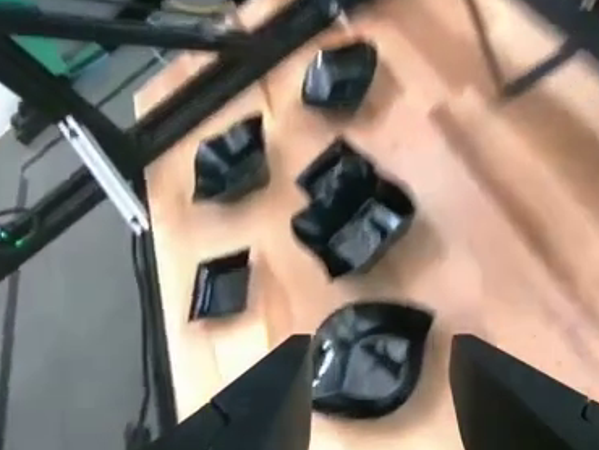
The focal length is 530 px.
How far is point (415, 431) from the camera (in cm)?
34.2
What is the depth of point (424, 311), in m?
0.351
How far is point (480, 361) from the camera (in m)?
0.090
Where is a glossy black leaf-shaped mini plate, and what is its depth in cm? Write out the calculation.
Pixel: (366, 352)
Edge pixels: (354, 417), (377, 301)
Span in the image = sqrt((377 - 354)^2 + (417 - 301)^2) = 118 px
Real span: about 8.0 cm
Distance from the camera = focal length * real span / span in the image = 530 * 8.0 / 118 = 35.9 cm
